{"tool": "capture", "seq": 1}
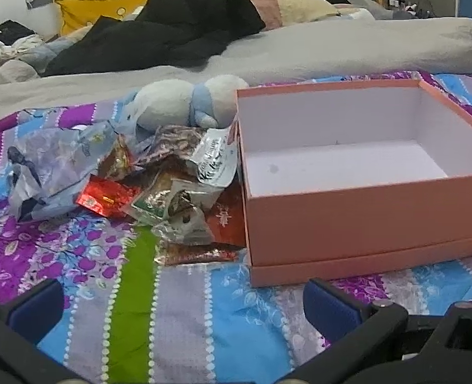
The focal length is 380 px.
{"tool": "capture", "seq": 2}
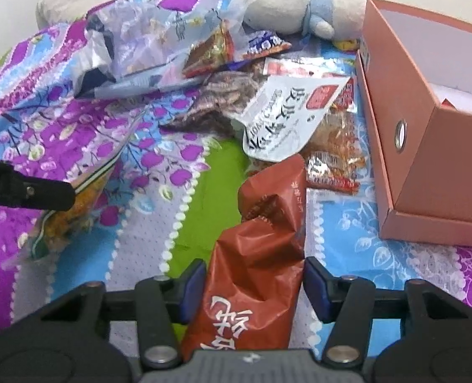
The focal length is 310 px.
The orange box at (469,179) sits 16.2 centimetres from the camera.
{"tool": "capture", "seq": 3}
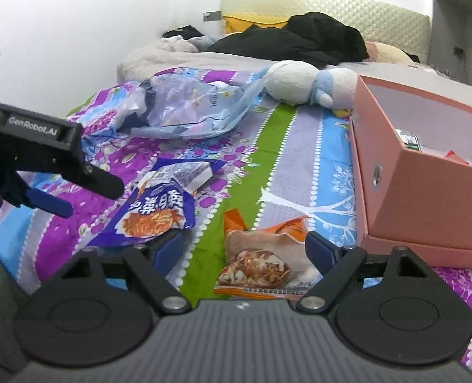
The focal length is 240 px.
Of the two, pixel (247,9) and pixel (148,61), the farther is pixel (247,9).
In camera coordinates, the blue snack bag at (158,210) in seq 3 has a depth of 24.4 centimetres.
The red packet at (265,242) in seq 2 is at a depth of 13.8 centimetres.
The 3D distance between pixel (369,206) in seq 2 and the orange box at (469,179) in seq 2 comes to 10.0 centimetres.
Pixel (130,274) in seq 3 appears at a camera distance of 7.7 centimetres.
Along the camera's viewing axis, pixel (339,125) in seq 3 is 43.4 centimetres out.
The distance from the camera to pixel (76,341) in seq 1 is 35.2 centimetres.
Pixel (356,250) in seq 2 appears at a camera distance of 21.3 centimetres.
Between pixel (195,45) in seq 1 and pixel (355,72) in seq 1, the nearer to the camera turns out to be pixel (355,72) in seq 1.
